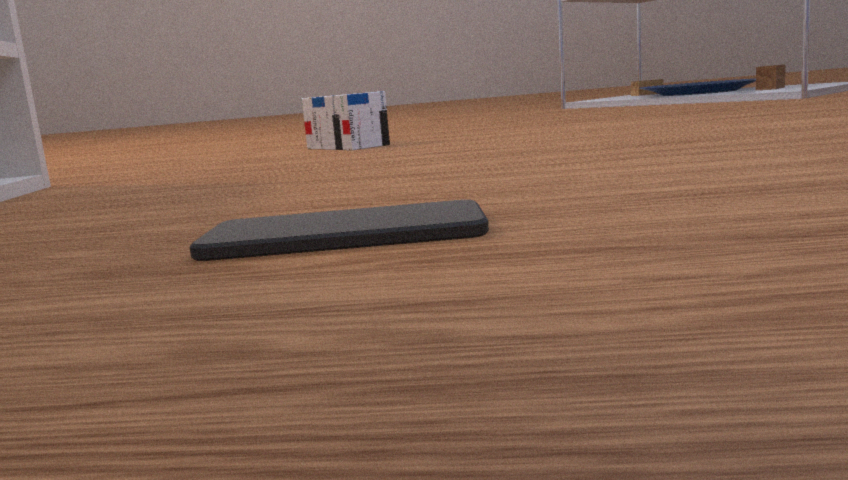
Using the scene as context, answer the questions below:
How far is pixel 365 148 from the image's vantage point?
0.936 meters

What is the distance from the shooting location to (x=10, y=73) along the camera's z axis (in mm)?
737

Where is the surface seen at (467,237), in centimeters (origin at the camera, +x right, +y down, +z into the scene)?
(2.1, -0.1, 33.3)

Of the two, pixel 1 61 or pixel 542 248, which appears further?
pixel 1 61

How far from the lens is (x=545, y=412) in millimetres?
153

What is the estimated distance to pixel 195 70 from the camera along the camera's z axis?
12.324 feet

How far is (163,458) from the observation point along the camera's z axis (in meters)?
0.147

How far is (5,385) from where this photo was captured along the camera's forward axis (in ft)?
0.643

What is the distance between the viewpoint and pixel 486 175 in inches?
21.92

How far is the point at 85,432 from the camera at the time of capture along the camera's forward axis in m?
0.163

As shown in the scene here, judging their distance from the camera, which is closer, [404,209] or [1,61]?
[404,209]

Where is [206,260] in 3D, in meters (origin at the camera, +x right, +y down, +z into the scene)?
(-0.103, 0.010, 0.333)

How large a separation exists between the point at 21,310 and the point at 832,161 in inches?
19.16

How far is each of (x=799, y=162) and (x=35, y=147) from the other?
0.732m

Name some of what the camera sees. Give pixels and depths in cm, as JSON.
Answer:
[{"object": "phone", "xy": [341, 230], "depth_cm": 33.6}]

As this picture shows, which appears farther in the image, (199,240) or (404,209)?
(404,209)

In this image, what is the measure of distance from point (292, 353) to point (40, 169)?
683 millimetres

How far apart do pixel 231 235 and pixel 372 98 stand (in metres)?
0.615
